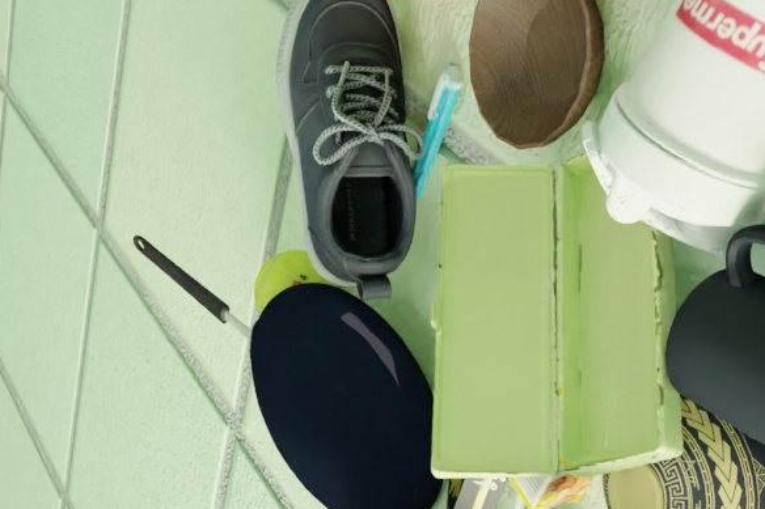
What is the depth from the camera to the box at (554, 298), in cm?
64.4
